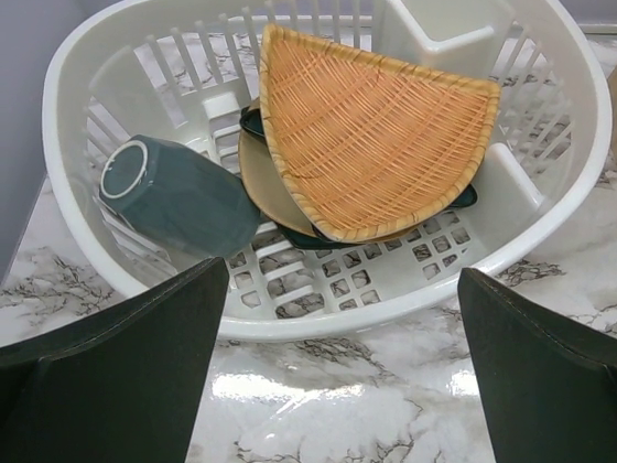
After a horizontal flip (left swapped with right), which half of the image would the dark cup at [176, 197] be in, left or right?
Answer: Right.
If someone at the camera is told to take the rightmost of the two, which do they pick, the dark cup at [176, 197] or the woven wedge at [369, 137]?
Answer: The woven wedge.
